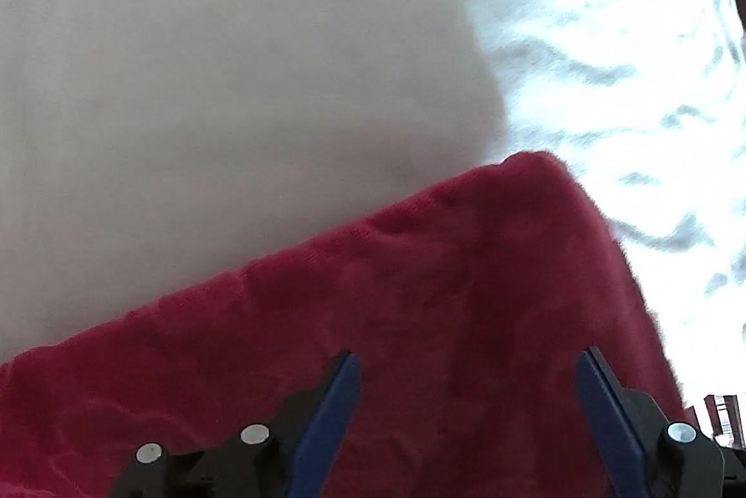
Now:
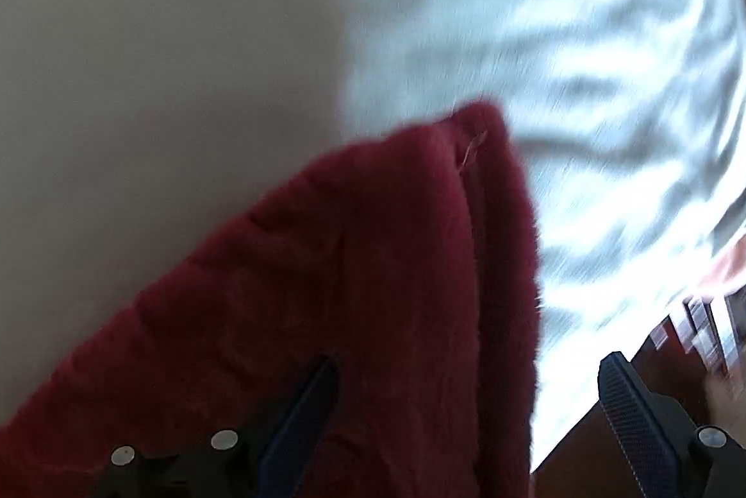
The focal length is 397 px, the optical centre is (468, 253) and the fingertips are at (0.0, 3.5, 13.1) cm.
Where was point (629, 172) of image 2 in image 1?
[674, 257]
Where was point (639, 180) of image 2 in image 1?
[682, 264]
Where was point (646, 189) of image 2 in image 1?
[688, 274]
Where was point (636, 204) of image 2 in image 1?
[679, 286]
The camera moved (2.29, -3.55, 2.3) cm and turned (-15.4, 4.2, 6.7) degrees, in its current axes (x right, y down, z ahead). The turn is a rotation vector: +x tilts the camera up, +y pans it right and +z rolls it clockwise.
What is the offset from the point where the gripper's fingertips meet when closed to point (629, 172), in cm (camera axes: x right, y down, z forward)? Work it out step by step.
In image 1: (674, 257)
Lens distortion: too large to triangulate
Depth by eye ≈ 27.8 cm
Right of the camera ≈ 12.2 cm
Down from the camera ≈ -6.1 cm
Offset = (right, down, depth) - fingertips = (12.2, -6.1, 27.8) - (0.0, 3.5, 13.1) = (12.2, -9.6, 14.7) cm
Is that point where the fingertips would close? no
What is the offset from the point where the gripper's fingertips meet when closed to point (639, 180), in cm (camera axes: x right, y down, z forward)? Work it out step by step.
In image 1: (682, 264)
Lens distortion: too large to triangulate
Depth by eye ≈ 28.4 cm
Right of the camera ≈ 13.3 cm
Down from the camera ≈ -5.7 cm
Offset = (right, down, depth) - fingertips = (13.3, -5.7, 28.4) - (0.0, 3.5, 13.1) = (13.3, -9.2, 15.3) cm
Is that point where the fingertips would close? no
